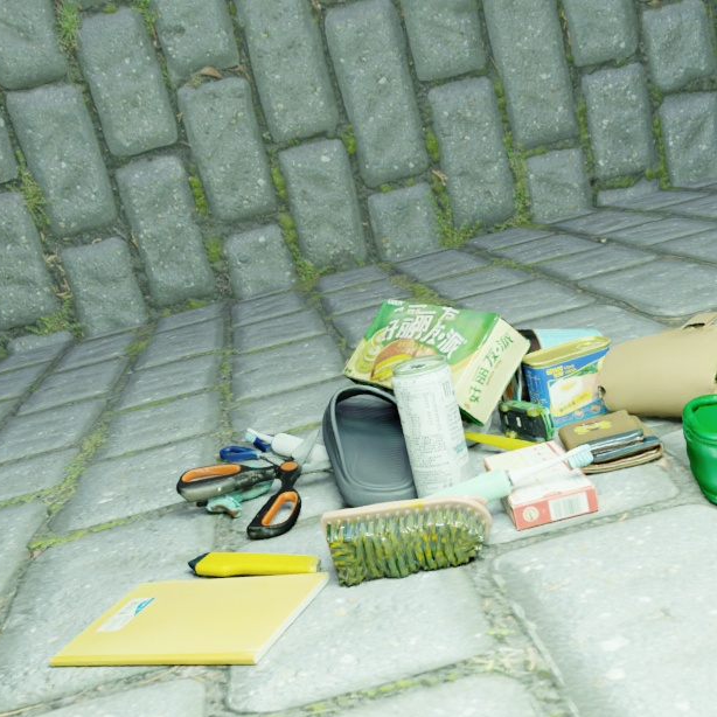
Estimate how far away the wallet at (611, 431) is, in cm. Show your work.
Edge pixels: (565, 449), (648, 429)
True size parallel to the image plane ≈ 8.7 cm
Apparent size = √((648 - 565)² + (449 - 429)²) = 85 px
Focal length ≈ 1070 px
Depth = focal length · true size / apparent size = 1070 · 8.7 / 85 = 109.5 cm
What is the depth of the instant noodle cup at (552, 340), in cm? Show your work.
Edge pixels: (506, 399), (585, 328)
True size parallel to the image plane ≈ 12.8 cm
Apparent size = √((585 - 506)² + (399 - 328)²) = 106 px
Depth = focal length · true size / apparent size = 1070 · 12.8 / 106 = 129.2 cm
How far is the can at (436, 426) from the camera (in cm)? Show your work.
Edge pixels: (416, 357), (446, 488)
True size parallel to the image plane ≈ 13.2 cm
Apparent size = √((446 - 416)² + (488 - 357)²) = 134 px
Depth = focal length · true size / apparent size = 1070 · 13.2 / 134 = 105.4 cm
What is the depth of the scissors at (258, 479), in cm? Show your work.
Edge pixels: (315, 434), (250, 538)
True size parallel to the image plane ≈ 13.6 cm
Apparent size = √((315 - 250)² + (538 - 434)²) = 123 px
Depth = focal length · true size / apparent size = 1070 · 13.6 / 123 = 118.3 cm
